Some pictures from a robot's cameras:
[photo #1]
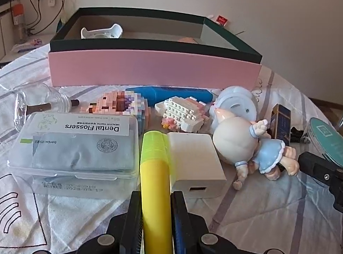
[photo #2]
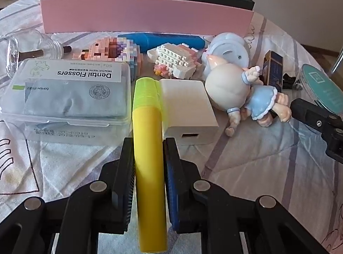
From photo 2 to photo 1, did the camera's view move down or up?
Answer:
Up.
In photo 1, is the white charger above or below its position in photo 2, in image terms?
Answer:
Below.
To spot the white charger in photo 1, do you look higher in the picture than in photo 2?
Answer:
No.
